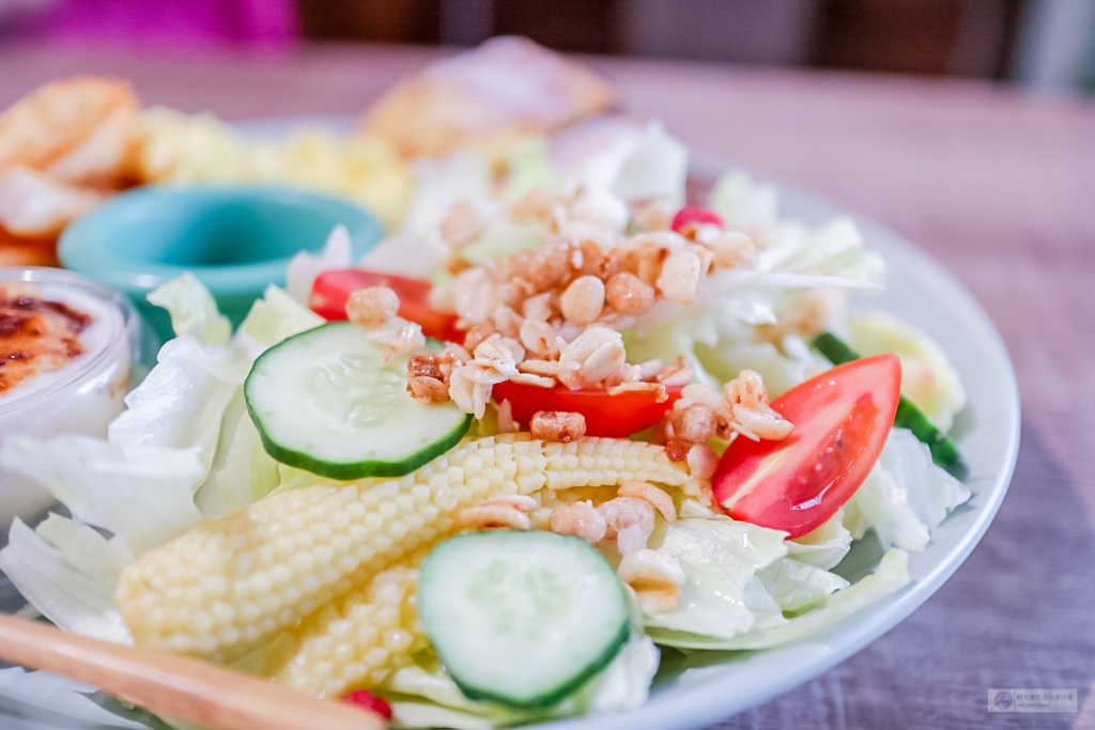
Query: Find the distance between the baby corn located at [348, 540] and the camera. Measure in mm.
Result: 152 mm
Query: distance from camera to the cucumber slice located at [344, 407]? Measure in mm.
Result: 168 mm
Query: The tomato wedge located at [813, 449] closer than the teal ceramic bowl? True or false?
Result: true
